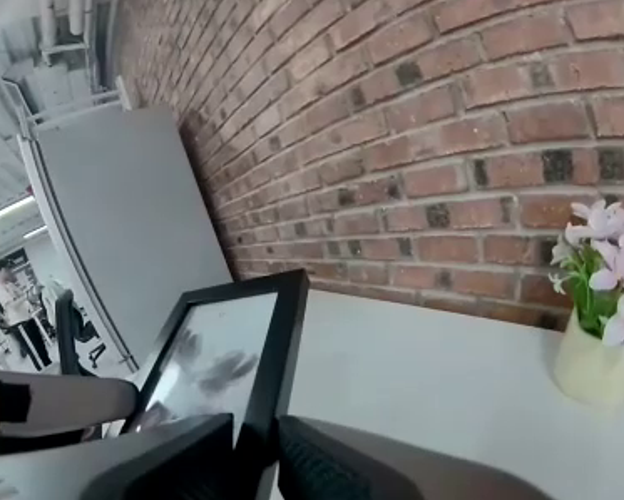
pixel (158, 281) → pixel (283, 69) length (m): 0.730
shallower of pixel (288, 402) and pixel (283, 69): pixel (288, 402)
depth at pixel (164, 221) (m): 0.783
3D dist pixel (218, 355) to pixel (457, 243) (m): 0.420
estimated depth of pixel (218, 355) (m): 0.126
